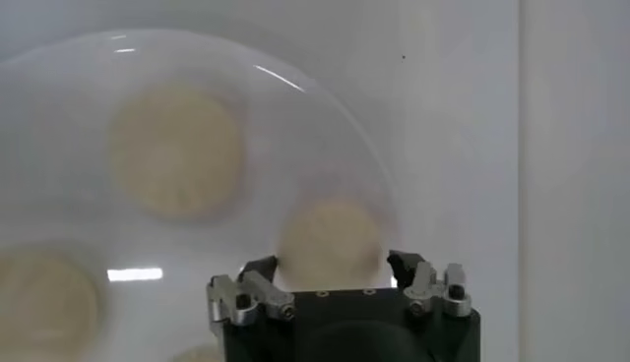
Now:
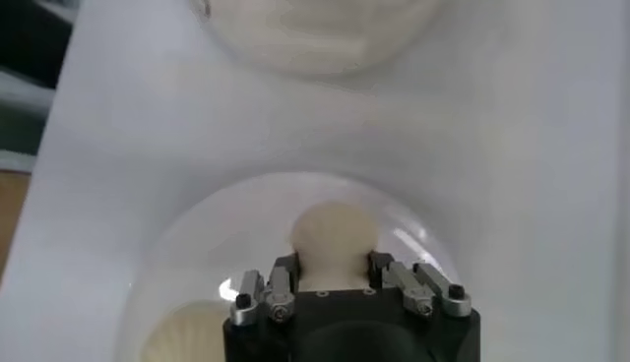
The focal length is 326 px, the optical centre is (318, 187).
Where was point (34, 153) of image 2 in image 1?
out of view
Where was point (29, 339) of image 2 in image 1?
out of view
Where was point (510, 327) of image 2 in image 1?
[439, 212]
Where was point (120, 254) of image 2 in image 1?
out of view
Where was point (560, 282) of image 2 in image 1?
[480, 161]
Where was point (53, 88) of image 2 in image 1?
out of view
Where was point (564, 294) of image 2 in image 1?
[484, 173]
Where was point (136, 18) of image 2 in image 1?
out of view
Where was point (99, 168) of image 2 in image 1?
out of view
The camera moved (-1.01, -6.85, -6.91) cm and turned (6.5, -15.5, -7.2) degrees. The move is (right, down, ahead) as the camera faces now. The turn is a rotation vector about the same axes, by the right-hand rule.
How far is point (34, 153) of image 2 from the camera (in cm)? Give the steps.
Match in image 1: out of view, so can't triangulate
Depth by eye ≈ 76.2 cm
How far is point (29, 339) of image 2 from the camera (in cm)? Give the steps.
Match in image 1: out of view, so can't triangulate
Depth by eye ≈ 27.7 cm
